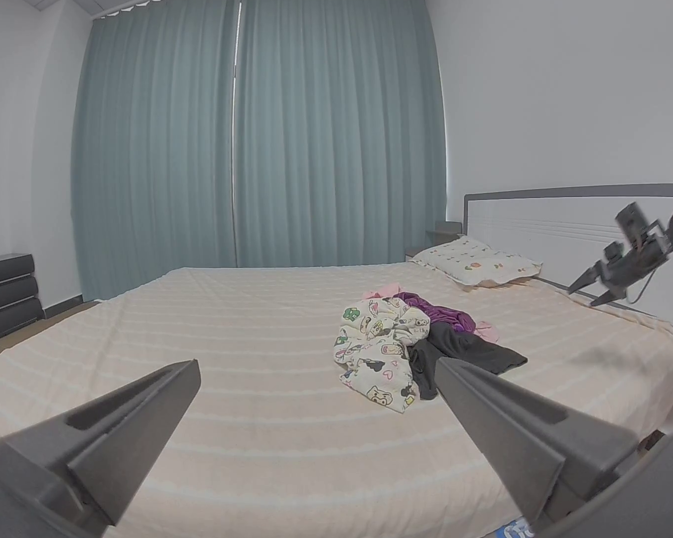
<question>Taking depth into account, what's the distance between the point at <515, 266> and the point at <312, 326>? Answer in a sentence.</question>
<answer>It comes to 100 cm.</answer>
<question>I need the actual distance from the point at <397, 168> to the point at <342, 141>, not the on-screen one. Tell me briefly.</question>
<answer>roughly 48 cm</answer>
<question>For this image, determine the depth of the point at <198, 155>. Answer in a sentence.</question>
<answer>Its depth is about 170 cm.</answer>
